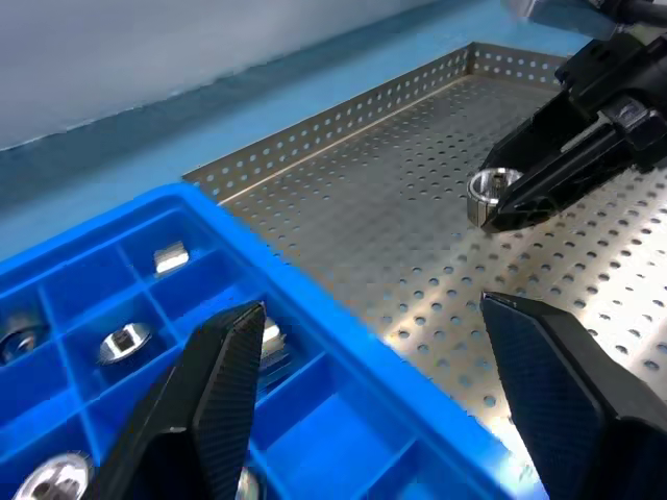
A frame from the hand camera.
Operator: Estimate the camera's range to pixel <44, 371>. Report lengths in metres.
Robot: ~0.225 m
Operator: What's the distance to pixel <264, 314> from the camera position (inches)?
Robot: ~4.2 in
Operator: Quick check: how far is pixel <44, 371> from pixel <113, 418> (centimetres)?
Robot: ~6.1 cm
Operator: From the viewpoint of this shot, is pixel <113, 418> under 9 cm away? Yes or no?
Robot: No
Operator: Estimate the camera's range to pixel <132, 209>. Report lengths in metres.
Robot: ~0.268 m
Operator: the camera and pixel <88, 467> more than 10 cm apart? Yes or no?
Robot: Yes
